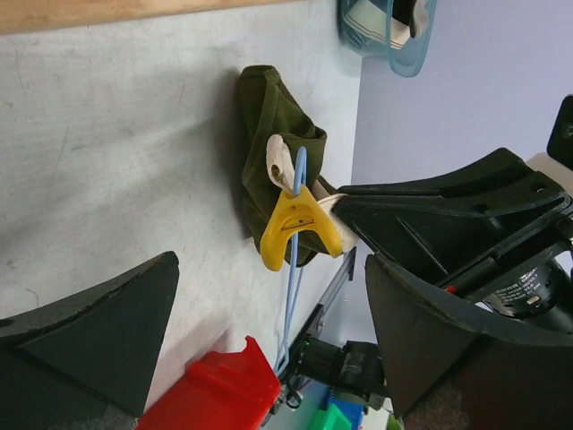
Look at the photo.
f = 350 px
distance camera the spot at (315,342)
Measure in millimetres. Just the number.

561

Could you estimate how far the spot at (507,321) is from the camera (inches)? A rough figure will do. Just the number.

3

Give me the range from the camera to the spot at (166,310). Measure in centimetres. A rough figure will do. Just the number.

14

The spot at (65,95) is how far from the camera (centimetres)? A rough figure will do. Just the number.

16

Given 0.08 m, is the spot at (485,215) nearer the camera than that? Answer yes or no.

no

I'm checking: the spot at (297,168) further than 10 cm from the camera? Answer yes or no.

yes

